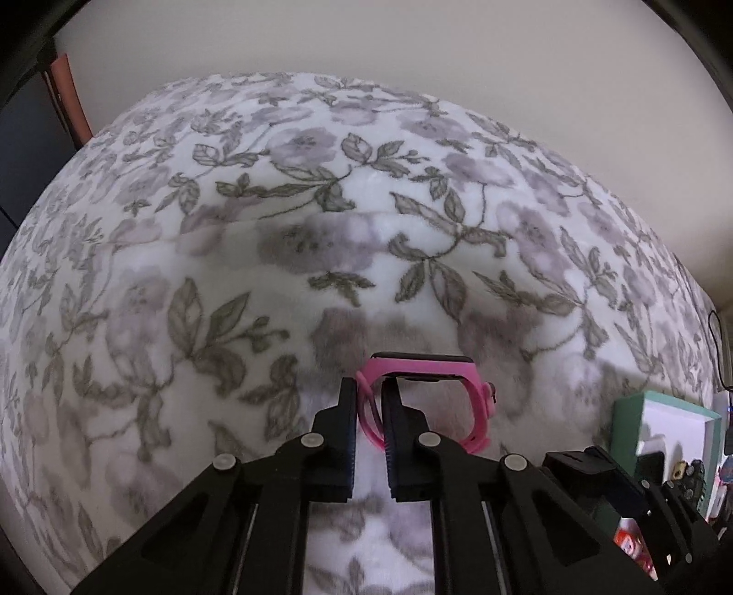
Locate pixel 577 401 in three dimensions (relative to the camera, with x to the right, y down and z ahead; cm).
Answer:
(13.8, 5.6, 13.9)

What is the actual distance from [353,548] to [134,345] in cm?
17.1

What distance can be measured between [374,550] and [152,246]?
0.237 meters

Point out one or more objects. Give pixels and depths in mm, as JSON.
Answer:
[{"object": "pink smartwatch", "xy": [477, 398], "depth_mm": 112}, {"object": "floral blanket", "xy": [321, 206], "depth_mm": 180}]

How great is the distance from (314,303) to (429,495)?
0.112m

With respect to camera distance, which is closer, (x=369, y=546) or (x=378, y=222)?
(x=369, y=546)

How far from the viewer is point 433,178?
0.656ft

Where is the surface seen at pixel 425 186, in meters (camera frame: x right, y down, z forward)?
(0.046, -0.097, 0.195)

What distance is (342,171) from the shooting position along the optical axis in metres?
0.197

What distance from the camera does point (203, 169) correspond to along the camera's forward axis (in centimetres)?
19.5

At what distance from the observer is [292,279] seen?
156 mm

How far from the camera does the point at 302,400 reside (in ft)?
0.431

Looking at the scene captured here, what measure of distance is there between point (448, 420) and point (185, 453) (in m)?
0.140

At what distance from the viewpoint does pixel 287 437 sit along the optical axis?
0.124 m

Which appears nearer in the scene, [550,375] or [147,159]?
[550,375]

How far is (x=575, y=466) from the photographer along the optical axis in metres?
0.086

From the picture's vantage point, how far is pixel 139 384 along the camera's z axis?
0.123m
